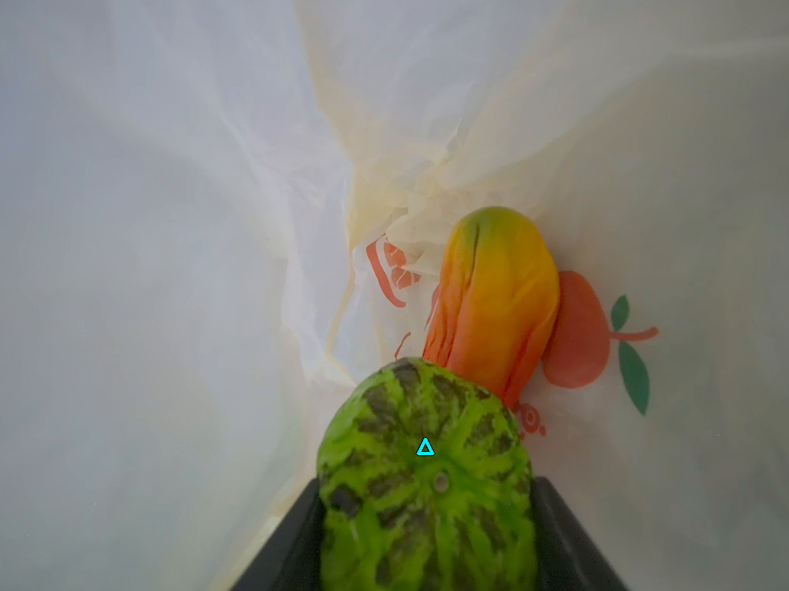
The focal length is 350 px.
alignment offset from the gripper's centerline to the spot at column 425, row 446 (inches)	0 left and 1 up
